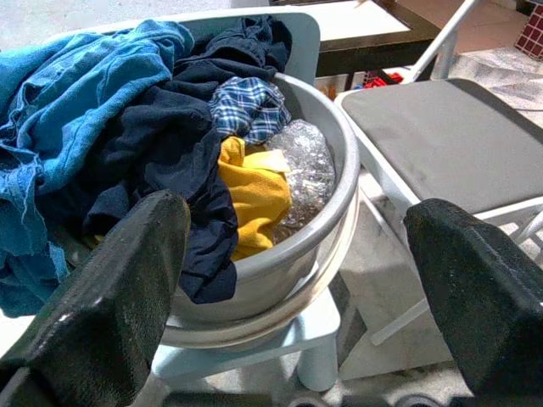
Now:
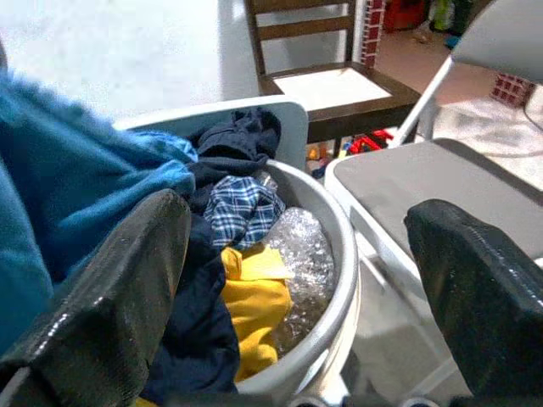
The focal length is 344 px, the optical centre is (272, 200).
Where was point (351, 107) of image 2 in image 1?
[367, 39]
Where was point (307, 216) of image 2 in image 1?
[312, 128]
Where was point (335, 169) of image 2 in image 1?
[344, 100]
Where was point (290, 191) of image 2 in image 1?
[297, 105]
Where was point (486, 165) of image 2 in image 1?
[500, 108]
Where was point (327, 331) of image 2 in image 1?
[324, 223]
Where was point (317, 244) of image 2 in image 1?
[320, 154]
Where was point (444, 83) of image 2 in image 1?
[469, 15]
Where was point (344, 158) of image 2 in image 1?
[354, 91]
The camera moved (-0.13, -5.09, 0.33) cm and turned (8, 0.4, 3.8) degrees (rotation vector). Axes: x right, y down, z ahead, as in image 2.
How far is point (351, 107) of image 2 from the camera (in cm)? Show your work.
Match in image 1: (367, 39)
Lens distortion: small
Corrected for the turn = (367, 39) rotated by (-8, -0.4, -3.8) degrees = (351, 89)
Parallax in y = 89 − 107 = -18 px
Pixels from centre = 89 − 200 = -111 px
Depth = (focal length × move down − pixels from centre × move ahead) ÷ parallax = (344 × (-5.09) − (-111) × 0.33) ÷ (-18) = (-1750.96 − (-36.63)) ÷ (-18) = -1714.33 ÷ (-18) = 95.2 cm
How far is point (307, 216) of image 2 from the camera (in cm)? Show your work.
Match in image 1: (312, 128)
Lens distortion: small
Corrected for the turn = (312, 128) rotated by (-8, -0.4, -3.8) degrees = (306, 175)
Parallax in y = 175 − 216 = -41 px
Pixels from centre = 175 − 200 = -25 px
Depth = (focal length × move down − pixels from centre × move ahead) ÷ parallax = (344 × (-5.09) − (-25) × 0.33) ÷ (-41) = (-1750.96 − (-8.25)) ÷ (-41) = -1742.71 ÷ (-41) = 42.5 cm
